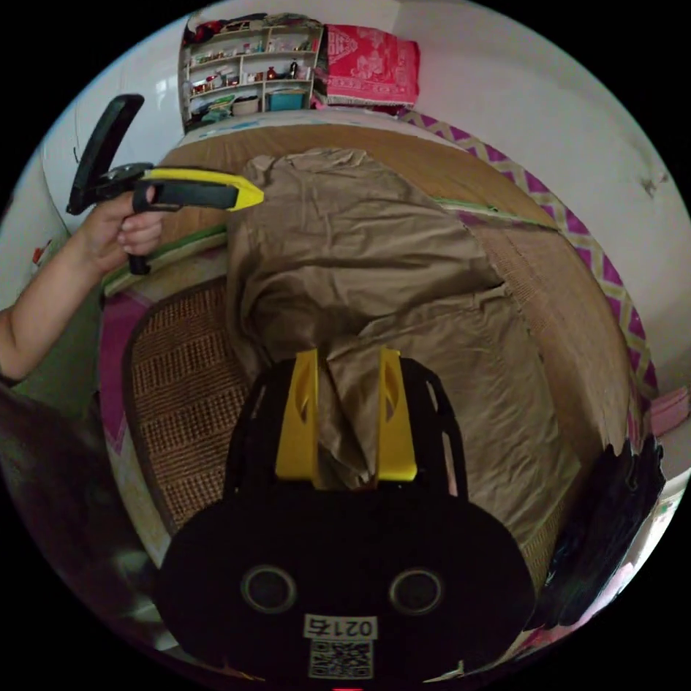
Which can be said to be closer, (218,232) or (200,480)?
(200,480)

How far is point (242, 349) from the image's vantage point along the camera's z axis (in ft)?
0.718

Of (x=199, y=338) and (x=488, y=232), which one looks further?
(x=488, y=232)

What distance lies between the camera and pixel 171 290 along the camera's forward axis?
0.796 ft

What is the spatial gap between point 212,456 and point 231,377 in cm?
9.0

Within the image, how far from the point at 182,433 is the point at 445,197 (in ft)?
2.486

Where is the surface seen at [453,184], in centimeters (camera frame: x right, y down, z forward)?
(37.8, -57.6, 54.7)

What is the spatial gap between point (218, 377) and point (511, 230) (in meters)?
0.844

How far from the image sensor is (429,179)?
0.517m

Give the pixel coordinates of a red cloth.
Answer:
(371, 64)

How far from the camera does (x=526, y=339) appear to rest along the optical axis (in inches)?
11.34

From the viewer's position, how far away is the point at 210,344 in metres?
0.222

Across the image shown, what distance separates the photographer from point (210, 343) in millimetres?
223

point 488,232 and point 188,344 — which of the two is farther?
point 488,232

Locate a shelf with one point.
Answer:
[245,64]

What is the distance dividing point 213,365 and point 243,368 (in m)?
0.040

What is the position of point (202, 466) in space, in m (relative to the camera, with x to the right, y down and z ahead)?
(-0.155, 0.127, 0.169)

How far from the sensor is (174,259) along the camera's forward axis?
0.265 meters

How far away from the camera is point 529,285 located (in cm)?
36.7
